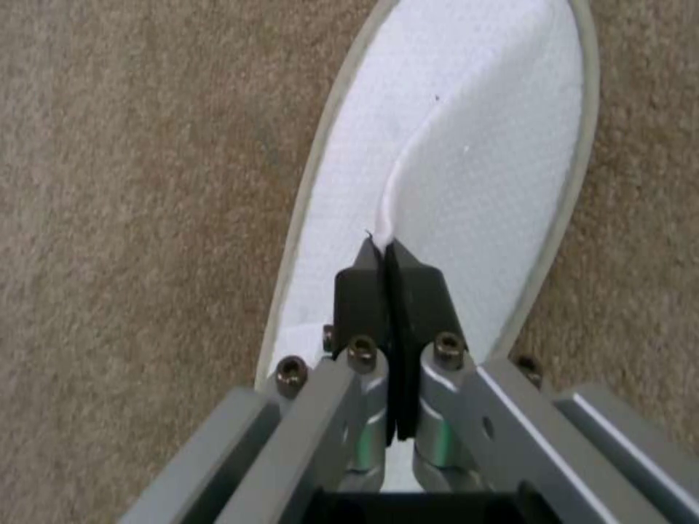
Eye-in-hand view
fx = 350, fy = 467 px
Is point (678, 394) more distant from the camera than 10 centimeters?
yep
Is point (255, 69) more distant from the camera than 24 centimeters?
nope
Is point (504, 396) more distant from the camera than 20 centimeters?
nope
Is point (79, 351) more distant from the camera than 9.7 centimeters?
yep
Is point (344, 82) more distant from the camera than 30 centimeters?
nope
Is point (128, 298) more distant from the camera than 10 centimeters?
yep
